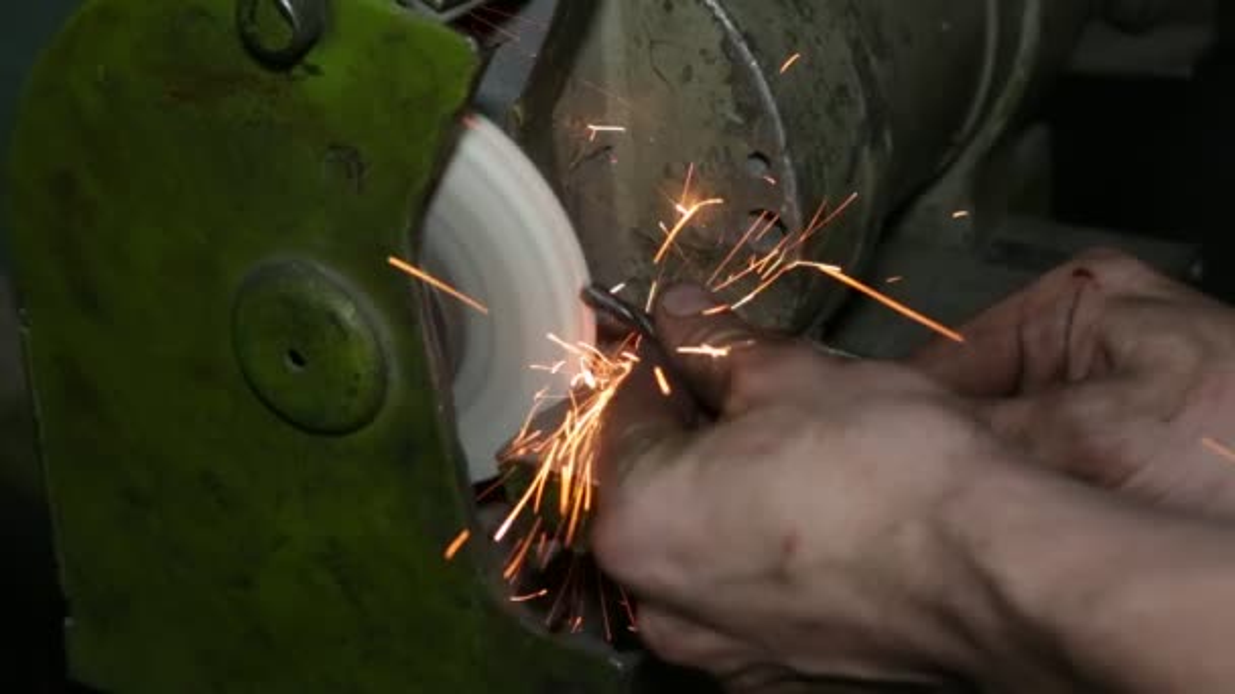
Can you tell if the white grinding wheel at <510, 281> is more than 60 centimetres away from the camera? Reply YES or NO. YES.
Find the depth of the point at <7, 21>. Roughly 130.3 centimetres.
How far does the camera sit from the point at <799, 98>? Roughly 104.5 centimetres.
